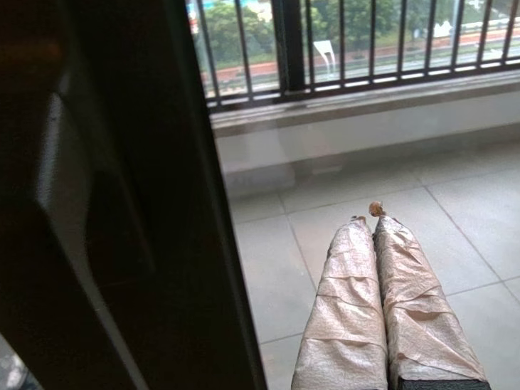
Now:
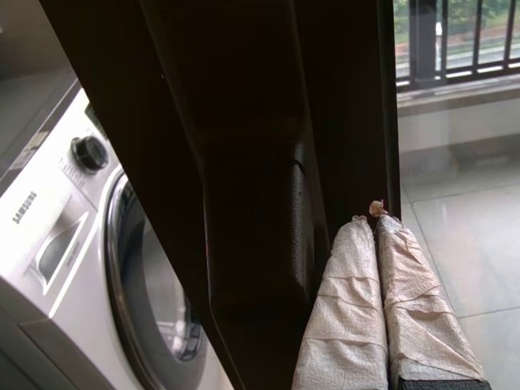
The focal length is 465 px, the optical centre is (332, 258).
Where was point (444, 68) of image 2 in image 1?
[313, 82]
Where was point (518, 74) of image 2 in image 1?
[383, 89]
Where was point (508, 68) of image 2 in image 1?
[374, 83]
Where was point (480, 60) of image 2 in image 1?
[347, 75]
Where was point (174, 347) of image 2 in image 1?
[6, 384]
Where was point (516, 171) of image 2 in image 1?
[387, 180]
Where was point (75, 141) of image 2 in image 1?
out of view
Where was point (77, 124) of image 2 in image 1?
out of view
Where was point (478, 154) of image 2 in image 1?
[351, 166]
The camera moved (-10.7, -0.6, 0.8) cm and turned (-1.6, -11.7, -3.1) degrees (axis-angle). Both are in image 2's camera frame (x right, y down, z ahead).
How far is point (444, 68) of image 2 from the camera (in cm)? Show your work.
Match in image 1: (313, 82)
Lens distortion: small
Without the rotation = (313, 82) rotated by (1.6, 11.7, 3.1) degrees = (419, 66)
Disparity in x = 419 − 444 = -25 px
Pixels from centre = 419 − 332 = 87 px
Depth = (focal length × move right − pixels from centre × move ahead) ÷ disparity = (465 × (-10.7) − 87 × 0.8) ÷ (-25) = (-4975.5 − 69.6) ÷ (-25) = -5045.1 ÷ (-25) = 201.8 cm
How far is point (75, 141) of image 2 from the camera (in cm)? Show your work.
Match in image 1: out of view, so can't triangulate
Depth ≈ 70.1 cm
